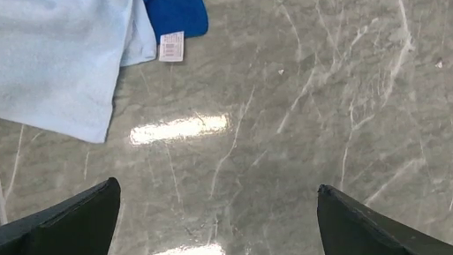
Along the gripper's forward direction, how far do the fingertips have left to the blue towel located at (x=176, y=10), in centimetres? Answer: 26.8 centimeters
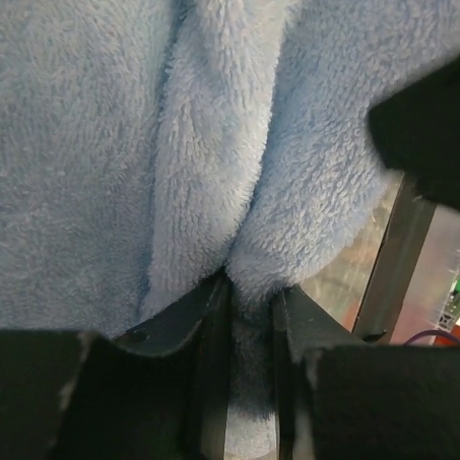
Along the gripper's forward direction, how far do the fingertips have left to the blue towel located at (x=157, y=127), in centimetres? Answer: 0.6 centimeters
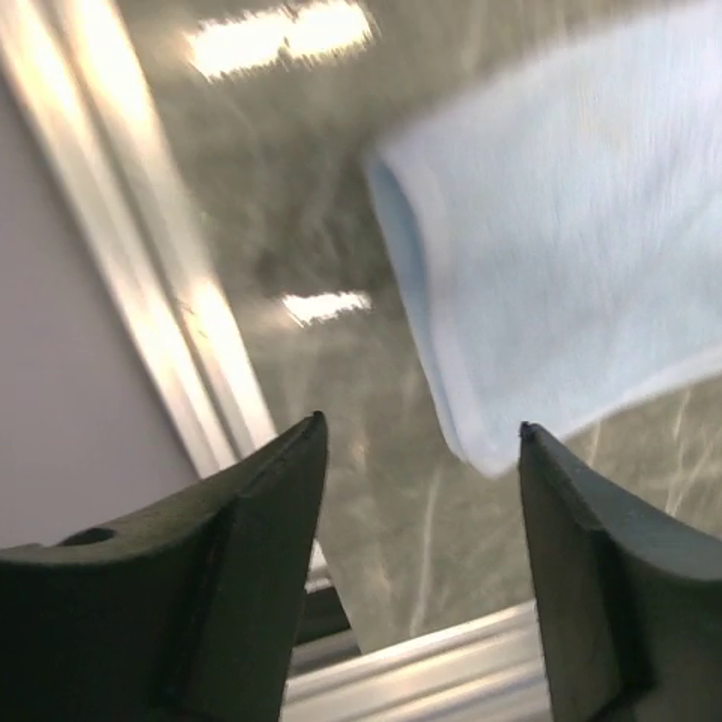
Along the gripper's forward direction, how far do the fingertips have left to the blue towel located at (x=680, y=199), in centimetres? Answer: 13.5 centimeters
